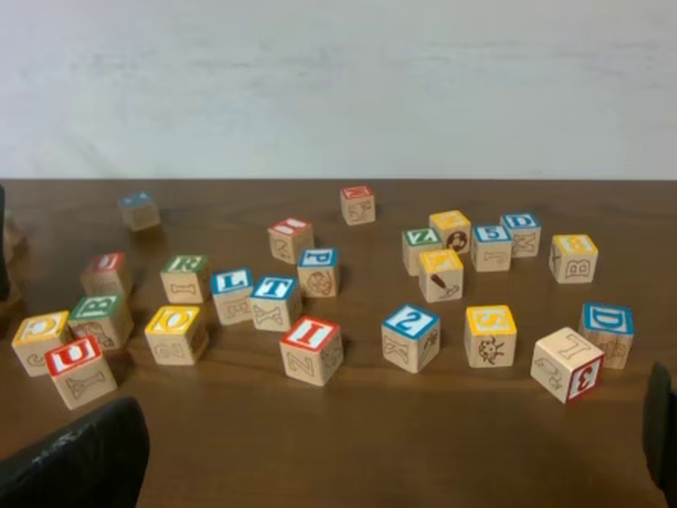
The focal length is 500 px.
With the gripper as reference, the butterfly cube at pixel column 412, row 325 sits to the right.
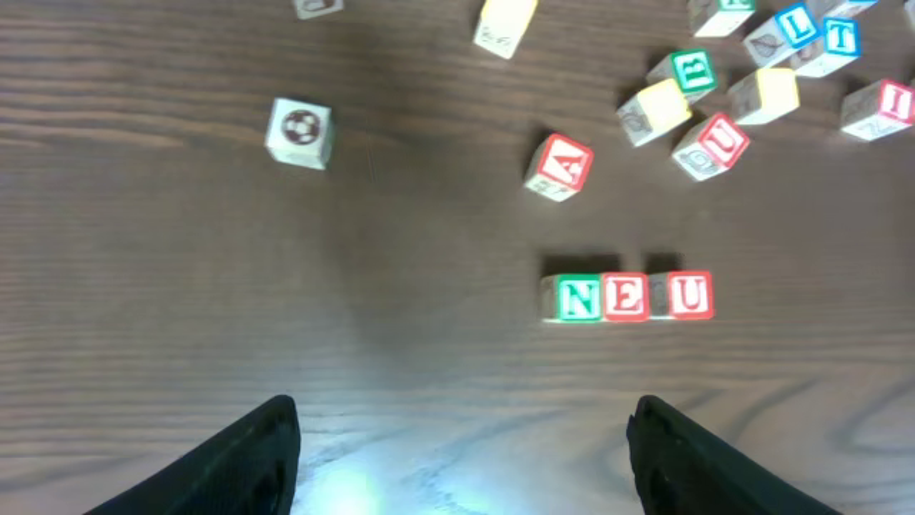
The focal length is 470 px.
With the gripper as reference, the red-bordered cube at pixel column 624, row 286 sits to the right.
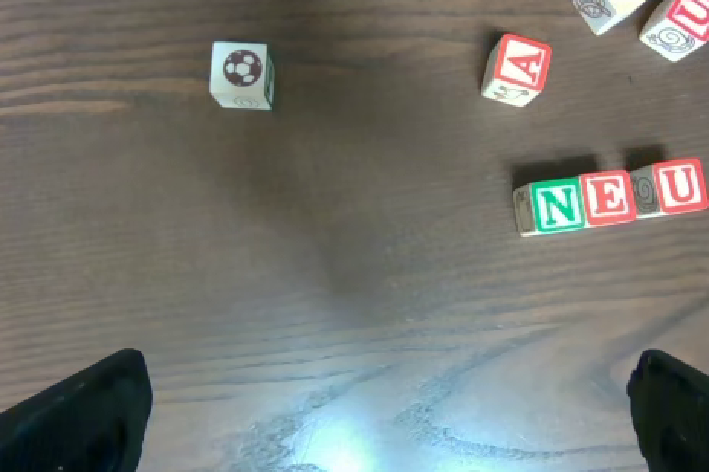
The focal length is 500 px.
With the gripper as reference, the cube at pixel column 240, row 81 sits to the left.
